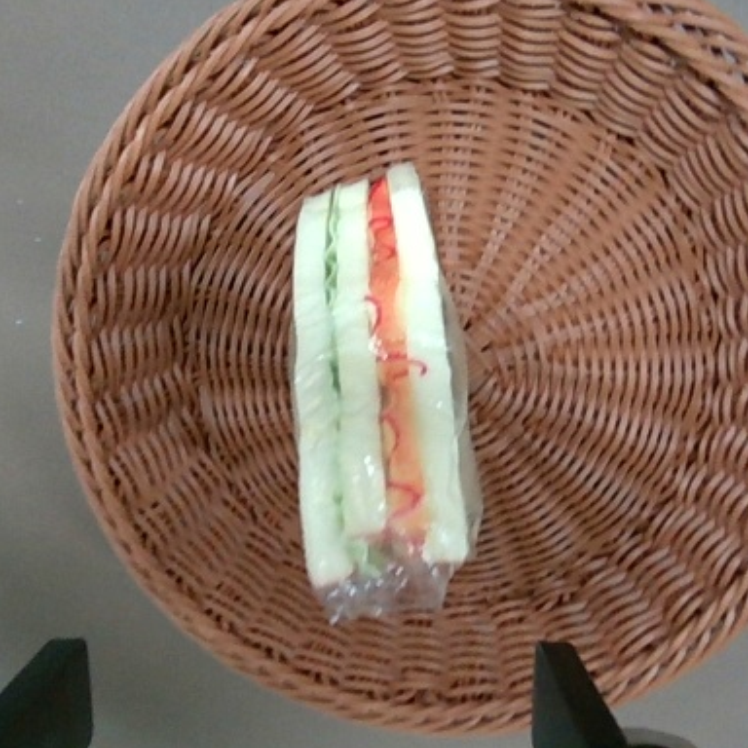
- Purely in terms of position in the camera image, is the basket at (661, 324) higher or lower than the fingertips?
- higher
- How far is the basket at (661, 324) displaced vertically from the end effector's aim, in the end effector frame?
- 6.4 centimeters up
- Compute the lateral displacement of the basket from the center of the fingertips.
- 12.6 centimeters right
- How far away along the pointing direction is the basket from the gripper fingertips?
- 14.4 centimeters
